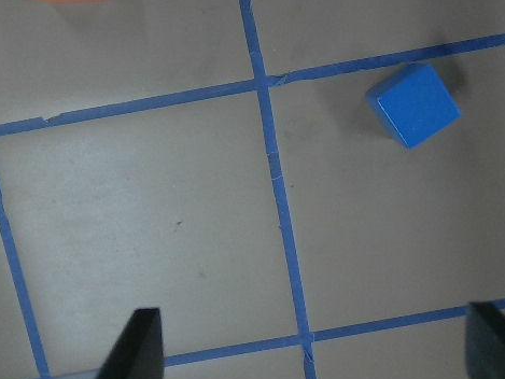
**Question:** Is the blue block at (414, 103) found on the right side of the jaws from the camera's view?
**Answer:** Yes

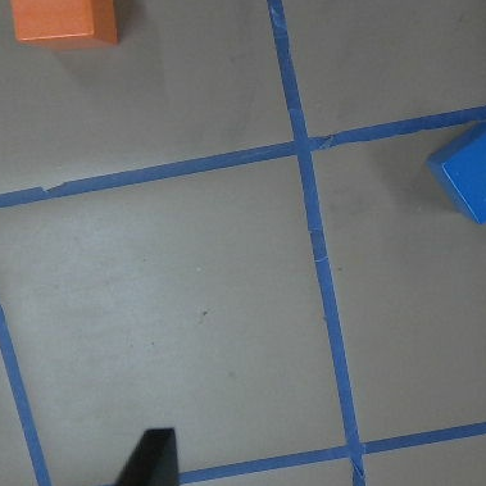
**Question:** Is the blue block at (485, 172) found on the right side of the jaws from the camera's view?
**Answer:** Yes

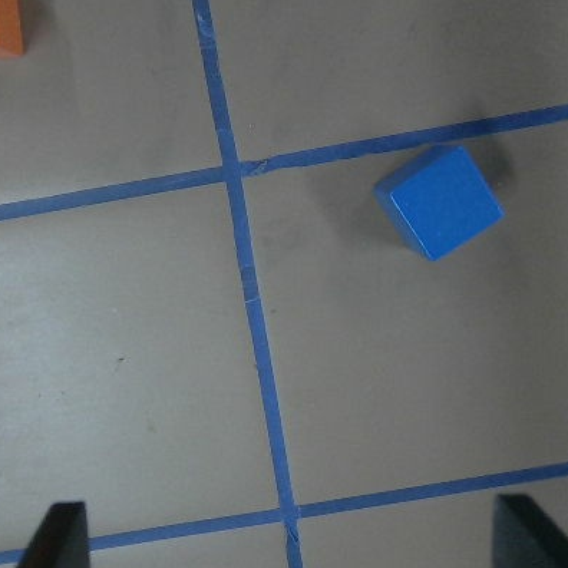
**Question:** Is the blue block at (439, 201) found on the right side of the jaws from the camera's view?
**Answer:** Yes

